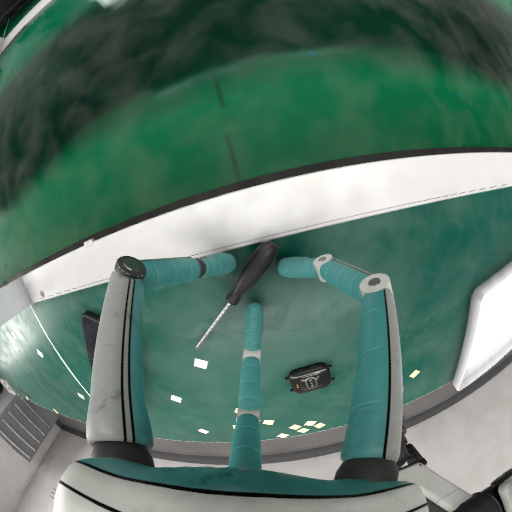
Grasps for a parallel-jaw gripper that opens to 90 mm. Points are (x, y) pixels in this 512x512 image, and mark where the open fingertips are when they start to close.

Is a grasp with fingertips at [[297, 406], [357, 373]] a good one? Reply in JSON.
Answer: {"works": false, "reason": "misses"}

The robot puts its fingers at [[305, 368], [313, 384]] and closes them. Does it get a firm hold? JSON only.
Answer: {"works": false, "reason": "too_narrow"}

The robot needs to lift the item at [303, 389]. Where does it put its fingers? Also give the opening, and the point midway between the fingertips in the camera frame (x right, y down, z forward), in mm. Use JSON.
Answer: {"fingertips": [[302, 359], [315, 391]], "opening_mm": 60, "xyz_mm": [57, 129, 214]}

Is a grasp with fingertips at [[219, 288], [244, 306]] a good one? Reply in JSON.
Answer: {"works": true}

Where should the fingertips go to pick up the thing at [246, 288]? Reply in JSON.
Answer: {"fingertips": [[219, 266], [266, 295]]}

